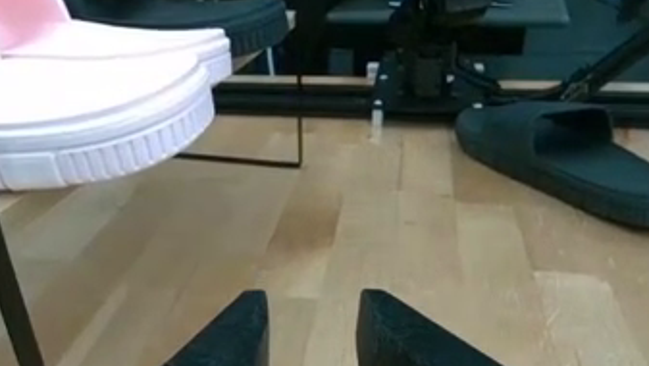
| the pink slide at (72, 120) left or right of hand | Left |
| forward reach from fingertips to the pink slide at (72, 120) | 0.118 m |
| required vertical end effector shift to the pink slide at (72, 120), wrist frame | Up: 0.011 m |
